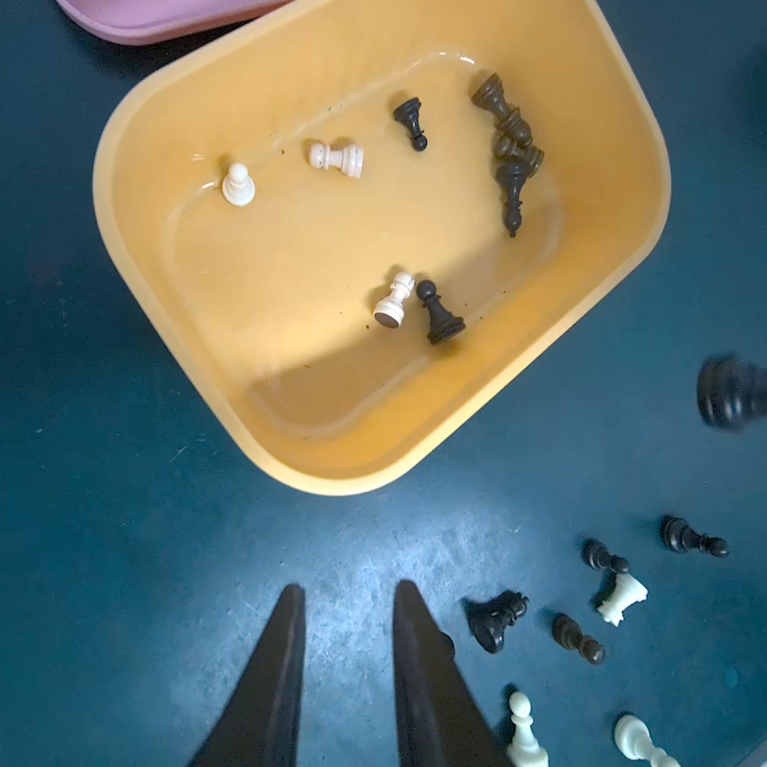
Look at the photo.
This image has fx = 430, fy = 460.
If every pixel's y were replaced by height minus y, which side would the pink tray at 146,27 land on, left or right?
(A) left
(B) right
A
Which side of the image, right or left, is farther from the small brown pawn at 568,635?
(A) left
(B) right
A
Taking horizontal pixel position as a number rising toward the right, does the small brown pawn at 568,635 score higher than the white pawn at 325,158?
(A) no
(B) yes
B
Suppose the photo is turned upside down. Does the white pawn at 325,158 end up nearer the top than the small brown pawn at 568,635?
(A) no
(B) yes
A
